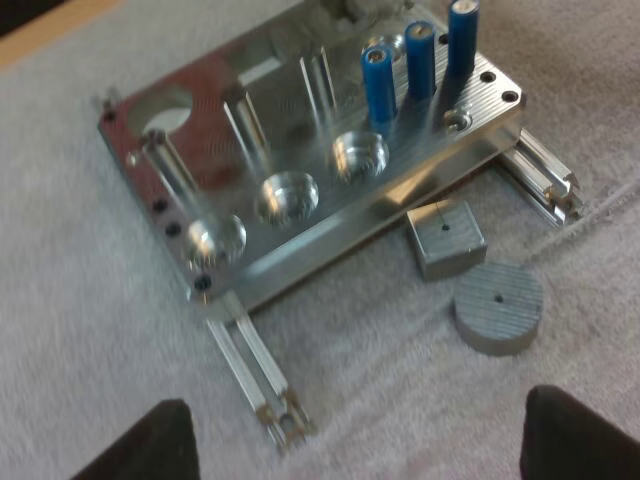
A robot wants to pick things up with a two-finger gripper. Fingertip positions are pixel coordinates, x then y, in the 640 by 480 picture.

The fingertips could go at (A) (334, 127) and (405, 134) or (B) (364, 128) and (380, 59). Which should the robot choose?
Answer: B

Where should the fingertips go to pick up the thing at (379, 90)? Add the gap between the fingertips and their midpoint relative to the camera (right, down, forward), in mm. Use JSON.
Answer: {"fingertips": [[335, 95], [426, 101]], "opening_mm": 58, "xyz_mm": [30, -96, 382]}

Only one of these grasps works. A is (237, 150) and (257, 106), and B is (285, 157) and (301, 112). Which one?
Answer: A

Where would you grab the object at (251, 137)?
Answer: [[219, 141], [275, 117]]

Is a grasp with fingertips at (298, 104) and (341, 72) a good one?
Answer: Yes

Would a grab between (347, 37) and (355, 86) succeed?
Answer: No

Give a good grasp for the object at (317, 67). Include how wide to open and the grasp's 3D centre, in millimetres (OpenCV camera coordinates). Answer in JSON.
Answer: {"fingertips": [[291, 113], [347, 63]], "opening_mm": 52, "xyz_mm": [-8, -106, 398]}

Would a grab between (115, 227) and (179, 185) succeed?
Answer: No

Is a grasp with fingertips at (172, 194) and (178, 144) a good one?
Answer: Yes

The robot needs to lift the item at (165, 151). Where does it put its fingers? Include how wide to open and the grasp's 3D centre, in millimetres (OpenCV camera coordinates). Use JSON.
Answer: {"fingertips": [[145, 186], [198, 154]], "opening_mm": 39, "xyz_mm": [-101, -51, 383]}

